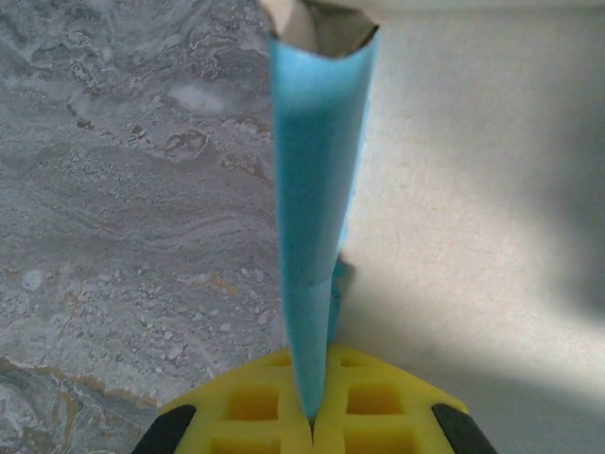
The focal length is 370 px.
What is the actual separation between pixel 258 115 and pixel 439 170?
0.085 m

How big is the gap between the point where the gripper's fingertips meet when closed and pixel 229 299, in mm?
64

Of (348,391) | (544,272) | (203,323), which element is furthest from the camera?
(203,323)

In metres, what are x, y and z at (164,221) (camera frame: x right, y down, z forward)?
(-0.064, -0.003, 0.165)

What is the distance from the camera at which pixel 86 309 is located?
0.160m

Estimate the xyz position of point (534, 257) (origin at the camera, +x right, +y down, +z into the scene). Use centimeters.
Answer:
(7.9, 1.0, 12.8)

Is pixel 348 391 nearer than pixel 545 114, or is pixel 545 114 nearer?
pixel 348 391

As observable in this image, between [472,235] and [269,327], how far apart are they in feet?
0.269

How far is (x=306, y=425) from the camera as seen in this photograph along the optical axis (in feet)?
0.191

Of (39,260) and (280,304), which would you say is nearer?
(280,304)

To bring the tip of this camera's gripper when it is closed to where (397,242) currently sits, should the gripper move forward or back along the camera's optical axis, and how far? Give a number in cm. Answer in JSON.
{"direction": "forward", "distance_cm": 4.6}

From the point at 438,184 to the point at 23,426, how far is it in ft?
0.630

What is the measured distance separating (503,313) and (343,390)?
0.082 meters

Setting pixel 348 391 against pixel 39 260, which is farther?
pixel 39 260

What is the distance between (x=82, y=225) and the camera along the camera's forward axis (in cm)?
17.4

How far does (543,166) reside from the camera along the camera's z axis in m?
0.133

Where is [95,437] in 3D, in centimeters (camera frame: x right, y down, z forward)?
(-8.2, 8.1, 14.2)

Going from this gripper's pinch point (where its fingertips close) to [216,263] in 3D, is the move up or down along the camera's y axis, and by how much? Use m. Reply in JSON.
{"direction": "up", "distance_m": 0.020}

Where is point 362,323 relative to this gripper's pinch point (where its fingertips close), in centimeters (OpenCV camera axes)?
(1.9, -0.1, 4.1)

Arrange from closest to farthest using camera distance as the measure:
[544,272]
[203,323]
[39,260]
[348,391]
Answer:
[348,391]
[544,272]
[203,323]
[39,260]

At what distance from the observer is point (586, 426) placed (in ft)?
0.366

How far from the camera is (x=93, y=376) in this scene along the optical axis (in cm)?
15.0

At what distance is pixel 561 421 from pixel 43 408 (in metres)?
0.191

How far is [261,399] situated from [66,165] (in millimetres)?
176

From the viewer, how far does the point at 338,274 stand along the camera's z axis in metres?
0.139

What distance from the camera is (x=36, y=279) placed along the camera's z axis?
0.559ft

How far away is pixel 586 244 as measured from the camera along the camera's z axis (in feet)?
0.411
